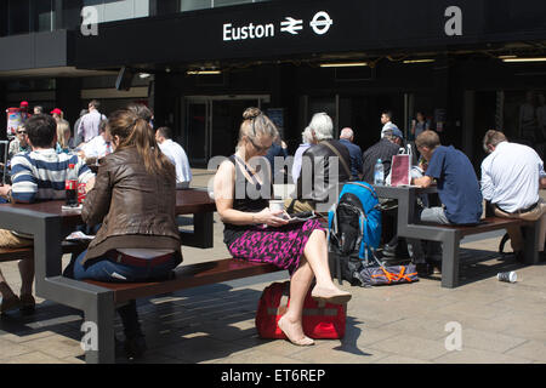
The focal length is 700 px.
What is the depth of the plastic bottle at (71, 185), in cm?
465.2
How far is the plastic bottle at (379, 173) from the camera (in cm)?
758.6
